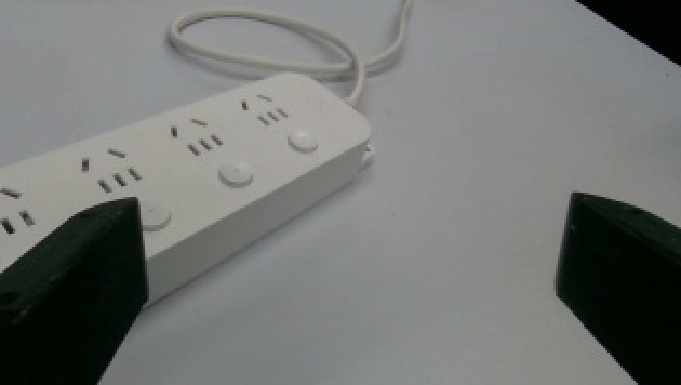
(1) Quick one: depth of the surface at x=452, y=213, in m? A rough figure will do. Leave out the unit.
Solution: 0.27
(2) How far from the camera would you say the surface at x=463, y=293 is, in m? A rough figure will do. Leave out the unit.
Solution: 0.23
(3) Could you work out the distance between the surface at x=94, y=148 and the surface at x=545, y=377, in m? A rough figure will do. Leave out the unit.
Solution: 0.22
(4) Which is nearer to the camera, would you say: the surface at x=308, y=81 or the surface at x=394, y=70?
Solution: surface at x=308, y=81
